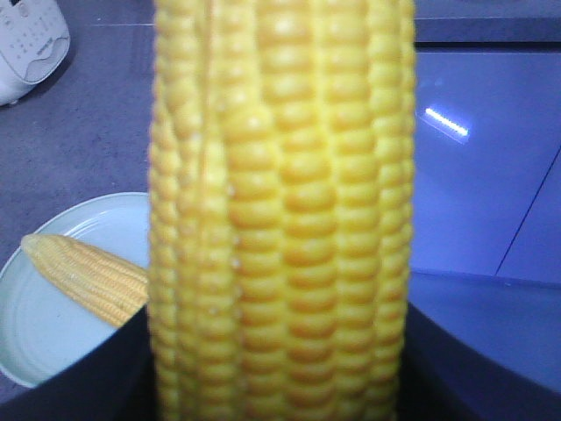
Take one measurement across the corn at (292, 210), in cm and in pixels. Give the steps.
True size ≈ 5.0 cm
Opposite edges: (150, 209), (410, 211)
Size in the image = sqrt((410 - 150)^2 + (211 - 209)^2) = 260 px
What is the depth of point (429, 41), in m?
0.69
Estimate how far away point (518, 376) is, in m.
0.07
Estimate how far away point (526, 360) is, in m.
1.17
